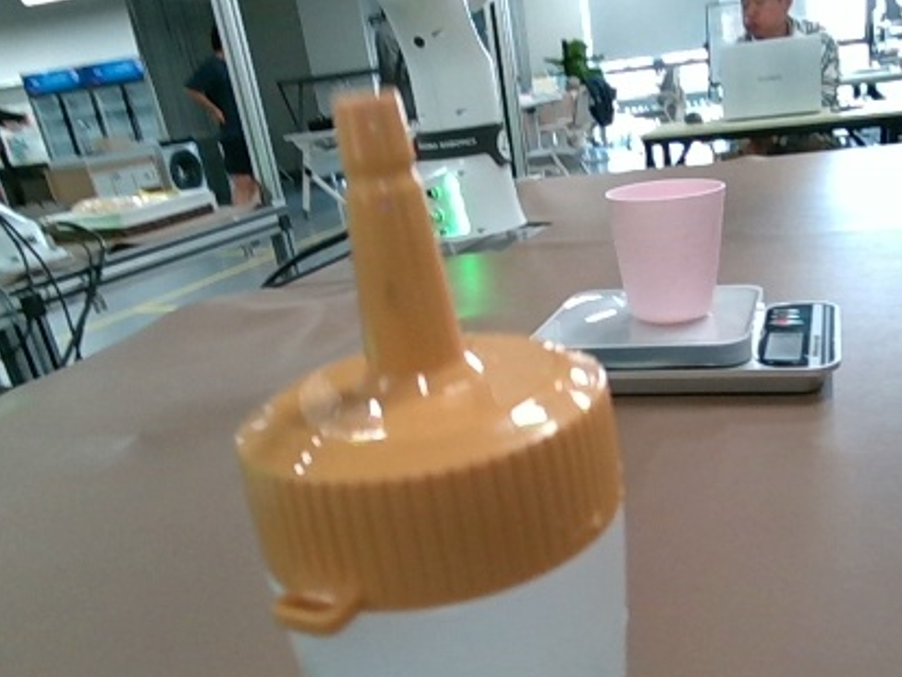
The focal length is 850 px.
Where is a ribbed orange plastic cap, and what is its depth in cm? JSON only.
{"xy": [441, 466], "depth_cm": 9.6}
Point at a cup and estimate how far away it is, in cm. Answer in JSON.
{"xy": [667, 223], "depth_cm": 51.5}
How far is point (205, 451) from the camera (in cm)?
54.2
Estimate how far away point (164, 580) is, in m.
0.397
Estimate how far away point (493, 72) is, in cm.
108.4
